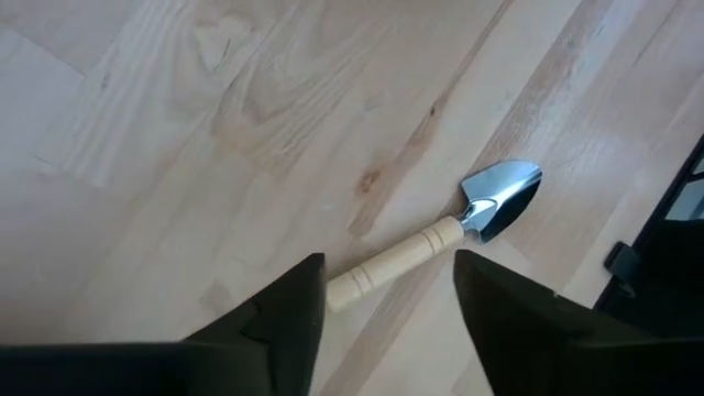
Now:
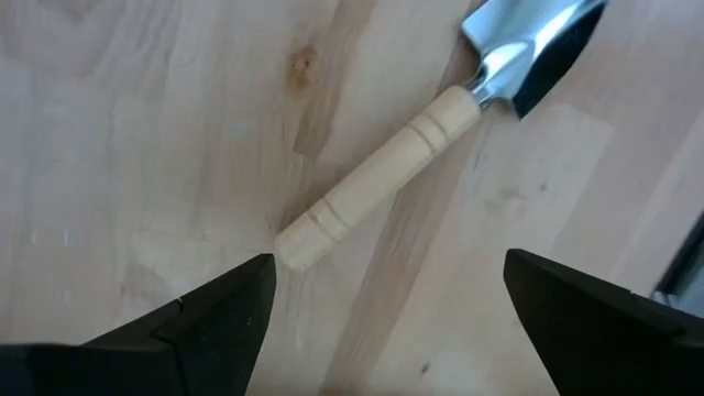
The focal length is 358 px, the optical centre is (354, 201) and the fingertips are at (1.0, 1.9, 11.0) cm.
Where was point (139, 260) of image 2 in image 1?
[222, 280]
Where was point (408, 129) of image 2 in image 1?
[420, 235]
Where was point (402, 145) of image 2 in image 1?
[414, 244]
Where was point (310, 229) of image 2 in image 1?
[350, 283]
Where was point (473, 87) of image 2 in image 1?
[462, 219]
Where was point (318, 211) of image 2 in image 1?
[356, 273]
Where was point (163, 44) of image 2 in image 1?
[298, 149]
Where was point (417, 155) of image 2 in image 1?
[423, 252]
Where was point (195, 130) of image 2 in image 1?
[296, 202]
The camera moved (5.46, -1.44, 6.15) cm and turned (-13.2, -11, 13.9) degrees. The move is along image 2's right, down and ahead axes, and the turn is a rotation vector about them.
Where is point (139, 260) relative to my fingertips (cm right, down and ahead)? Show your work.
In image 1: (222, 280)
Lens distortion: small
With the camera's turn undone = (222, 280) rotated by (13.2, 11, -13.9) degrees = (309, 214)
Shift in x = 309 − 139 = 170 px
Pixels from centre = 309 − 354 = -45 px
Depth = (focal length × move right − pixels from centre × move ahead) / shift = (358 × 5.46 − (-45) × 6.15) / 170 = (1954.68 − (-276.75)) / 170 = 2231.43 / 170 = 13.1 cm
Right of the camera = (x − centre x) × depth / focal length = (139 − 354) × 13.1 / 358 = -7.9 cm
Down from the camera = (y − centre y) × depth / focal length = (260 − 201) × 13.1 / 358 = 2.2 cm
From the fingertips = (right, down, depth) − fingertips = (-7.9, 2.2, 13.1) − (1.0, 1.9, 11.0) = (-8.9, 0.3, 2.1) cm
Is that point where the fingertips would close? no
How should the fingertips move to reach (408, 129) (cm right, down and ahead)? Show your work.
In image 1: (420, 235)
Lens distortion: small
With the camera's turn undone = (420, 235) rotated by (13.2, 11, -13.9) degrees = (492, 125)
Shift in x = 492 − 408 = 84 px
Pixels from centre = 492 − 354 = 138 px
Depth = (focal length × move right − pixels from centre × move ahead) / shift = (358 × 5.46 − 138 × 6.15) / 84 = (1954.68 − 848.7) / 84 = 1105.98 / 84 = 13.2 cm
Right of the camera = (x − centre x) × depth / focal length = (408 − 354) × 13.2 / 358 = 2.0 cm
Down from the camera = (y − centre y) × depth / focal length = (129 − 201) × 13.2 / 358 = -2.7 cm
From the fingertips = (right, down, depth) − fingertips = (2.0, -2.7, 13.2) − (1.0, 1.9, 11.0) = (1.0, -4.6, 2.2) cm
Is that point where the fingertips would close? no
